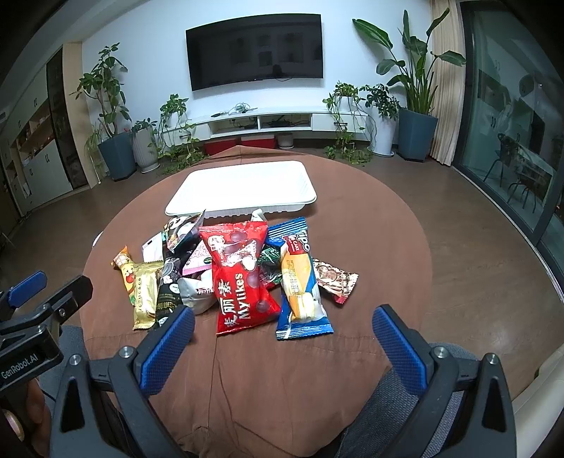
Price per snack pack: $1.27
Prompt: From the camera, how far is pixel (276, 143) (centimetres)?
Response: 206.0 cm.

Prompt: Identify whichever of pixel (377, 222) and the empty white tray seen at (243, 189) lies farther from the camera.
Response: The empty white tray seen at (243, 189).

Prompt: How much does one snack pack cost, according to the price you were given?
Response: One snack pack costs $1.27.

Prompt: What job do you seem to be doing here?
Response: It looks like I'm about to pick up the packages on the table, perhaps to put them in the tray.

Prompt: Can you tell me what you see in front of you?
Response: I see a living room where a round table with a brown cover holds a pile of packaged items and a tray, with a wall-mounted TV and potted plants behind it and gripper jaws in the foreground.

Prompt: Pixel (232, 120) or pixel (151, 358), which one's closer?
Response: Pixel (151, 358).

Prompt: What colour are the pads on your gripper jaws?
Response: The pads are blue.

